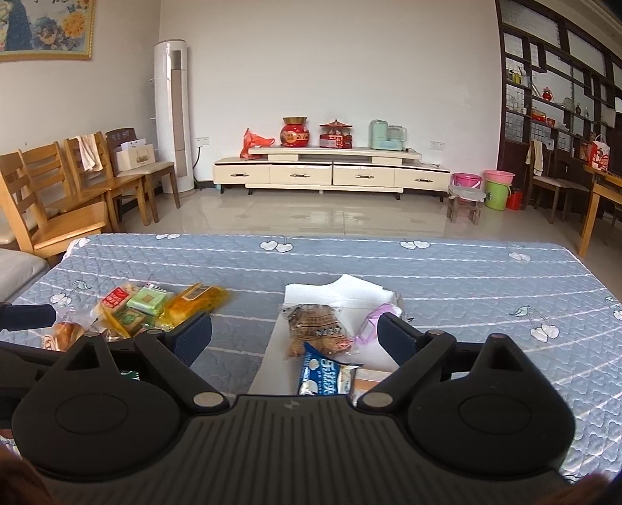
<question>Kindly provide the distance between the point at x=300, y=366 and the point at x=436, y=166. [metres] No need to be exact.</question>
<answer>2.71 m</answer>
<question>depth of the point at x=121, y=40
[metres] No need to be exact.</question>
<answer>1.74 m</answer>
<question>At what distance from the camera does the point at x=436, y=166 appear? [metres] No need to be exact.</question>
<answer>2.48 m</answer>
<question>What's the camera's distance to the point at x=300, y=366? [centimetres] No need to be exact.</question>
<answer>31 cm</answer>
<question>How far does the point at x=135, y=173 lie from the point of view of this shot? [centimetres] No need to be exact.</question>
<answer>191 cm</answer>
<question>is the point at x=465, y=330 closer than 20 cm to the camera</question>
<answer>nope</answer>
